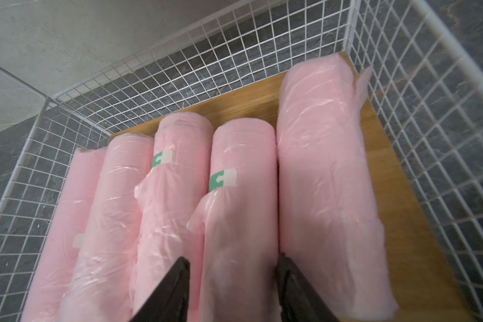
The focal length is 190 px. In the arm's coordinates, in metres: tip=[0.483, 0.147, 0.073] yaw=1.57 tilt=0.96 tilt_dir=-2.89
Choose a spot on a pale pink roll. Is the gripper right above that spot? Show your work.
Pale pink roll: pixel (98, 299)
Going straight down, the gripper lands at: (237, 265)
Offset right in the picture: about -0.087 m
Offset up in the picture: about -0.018 m
Picture right, in the arm's axes = (cos(yaw), sin(yaw)) = (cos(1.57), sin(1.57)) = (0.001, 1.000)
Picture up, in the arm's axes = (-sin(yaw), cos(yaw)) = (-1.000, 0.001)
Move = offset right * picture right + offset up * picture up = -0.087 * (0.001, 1.000) + (-0.018) * (-1.000, 0.001) = (0.018, -0.087) m
Goal = tip + move = (0.483, 0.147) + (0.018, -0.087) = (0.501, 0.060) m
Distance to move = sqrt(0.018^2 + (-0.087)^2) = 0.089 m
Lined up (within 0.02 m)? 0.089 >= 0.02, so no
